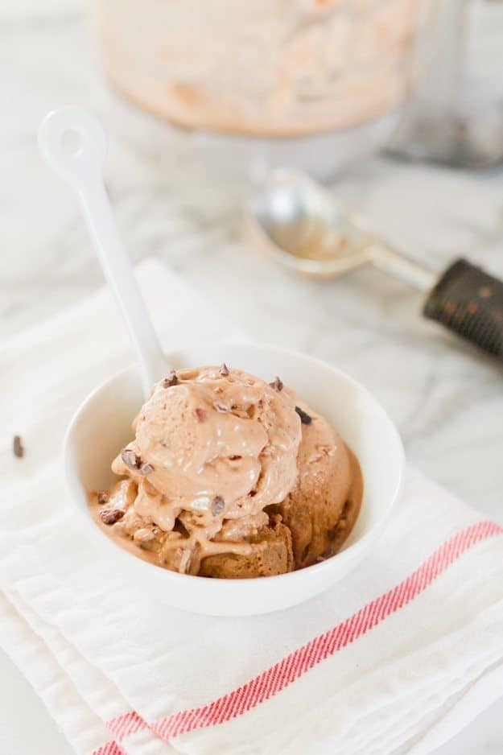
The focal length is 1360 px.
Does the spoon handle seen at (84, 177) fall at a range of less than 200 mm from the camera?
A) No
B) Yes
A
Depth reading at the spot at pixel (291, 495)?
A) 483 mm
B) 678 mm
A
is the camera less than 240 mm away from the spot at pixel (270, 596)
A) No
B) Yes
A
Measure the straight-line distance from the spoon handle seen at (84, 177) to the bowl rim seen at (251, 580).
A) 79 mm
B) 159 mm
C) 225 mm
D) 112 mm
B
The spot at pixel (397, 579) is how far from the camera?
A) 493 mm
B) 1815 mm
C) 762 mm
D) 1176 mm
A
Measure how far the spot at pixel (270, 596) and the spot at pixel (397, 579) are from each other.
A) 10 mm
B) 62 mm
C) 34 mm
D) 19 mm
B
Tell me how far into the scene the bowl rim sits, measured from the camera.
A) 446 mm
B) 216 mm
A
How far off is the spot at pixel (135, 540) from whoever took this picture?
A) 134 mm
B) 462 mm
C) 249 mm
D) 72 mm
B
